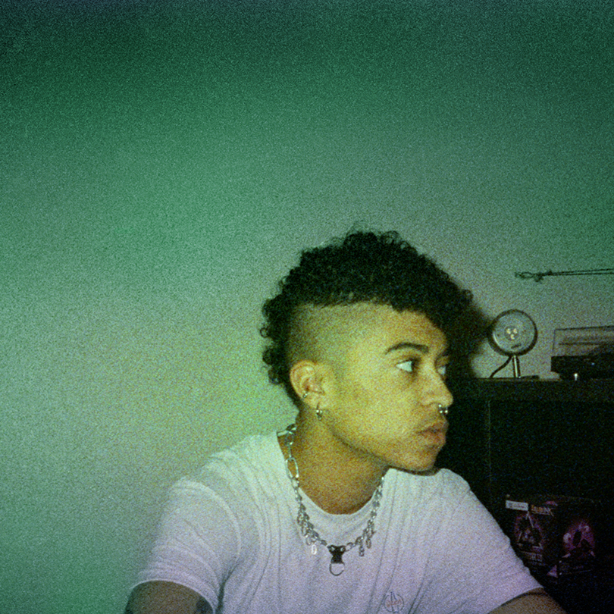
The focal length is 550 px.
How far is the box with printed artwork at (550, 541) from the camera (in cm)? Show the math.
Endpoints: (508, 535), (594, 535)
True span ~ 21.0 cm
Span in the image = 594 - 508 = 86 px
Depth = focal length * true span / span in the image = 550 * 21.0 / 86 = 134.3 cm
